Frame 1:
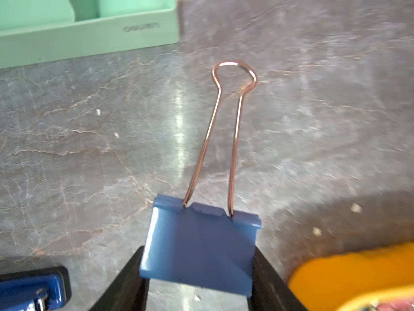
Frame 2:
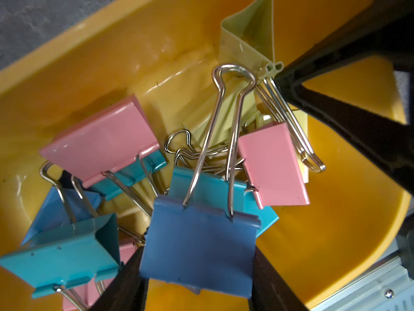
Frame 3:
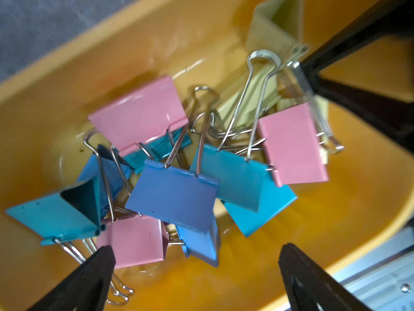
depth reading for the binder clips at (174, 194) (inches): 4.2
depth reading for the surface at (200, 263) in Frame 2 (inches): 3.1
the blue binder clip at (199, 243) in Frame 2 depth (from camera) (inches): 3.1
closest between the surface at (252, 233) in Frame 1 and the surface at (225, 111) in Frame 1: surface at (252, 233) in Frame 1
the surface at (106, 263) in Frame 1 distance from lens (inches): 7.0
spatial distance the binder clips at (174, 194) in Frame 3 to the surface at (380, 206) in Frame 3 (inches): 5.1
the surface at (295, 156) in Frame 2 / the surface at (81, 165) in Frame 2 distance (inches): 4.8
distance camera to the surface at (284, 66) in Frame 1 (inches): 7.4
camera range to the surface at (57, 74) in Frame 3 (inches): 2.8
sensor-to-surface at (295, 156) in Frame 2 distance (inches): 4.2
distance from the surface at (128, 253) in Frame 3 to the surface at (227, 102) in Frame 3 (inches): 4.8
